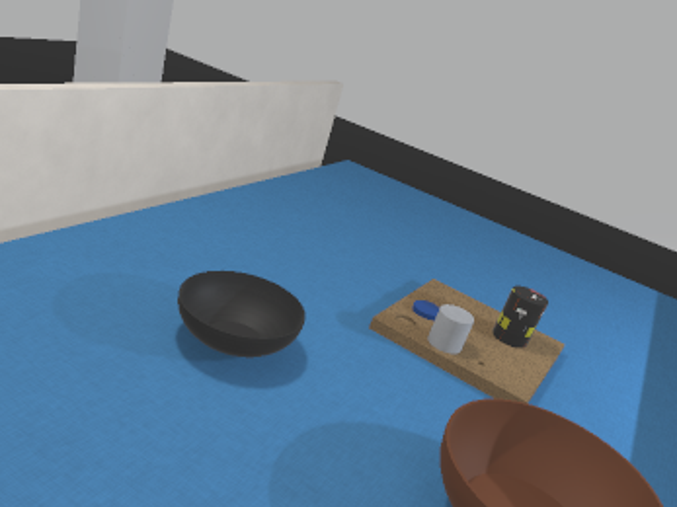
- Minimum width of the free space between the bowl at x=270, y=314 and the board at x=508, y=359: 11.2 cm
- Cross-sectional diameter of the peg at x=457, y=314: 3.9 cm
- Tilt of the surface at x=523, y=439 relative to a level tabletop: 61°
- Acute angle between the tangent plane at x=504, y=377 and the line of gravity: 89°
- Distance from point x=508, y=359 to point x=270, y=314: 27.4 cm
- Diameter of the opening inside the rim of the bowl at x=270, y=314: 12.0 cm
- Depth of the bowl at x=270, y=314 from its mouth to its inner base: 4.1 cm
